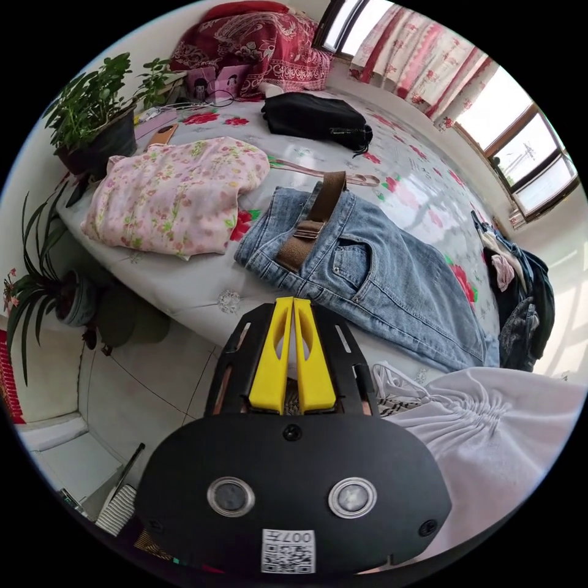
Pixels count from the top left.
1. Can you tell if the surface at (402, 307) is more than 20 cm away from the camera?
Yes
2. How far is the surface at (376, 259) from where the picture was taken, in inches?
14.4 in
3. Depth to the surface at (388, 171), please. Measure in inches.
27.1 in
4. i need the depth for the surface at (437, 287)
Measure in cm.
48.2 cm
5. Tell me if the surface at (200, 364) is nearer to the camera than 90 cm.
No
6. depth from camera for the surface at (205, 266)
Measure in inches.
14.0 in
